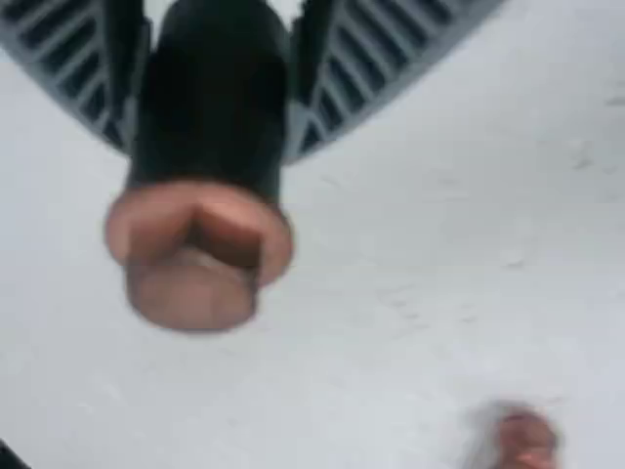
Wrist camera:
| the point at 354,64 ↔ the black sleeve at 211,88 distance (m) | 0.032 |
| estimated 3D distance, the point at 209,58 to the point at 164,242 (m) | 0.045 |
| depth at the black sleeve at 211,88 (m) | 0.100 |
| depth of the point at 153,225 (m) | 0.091 |
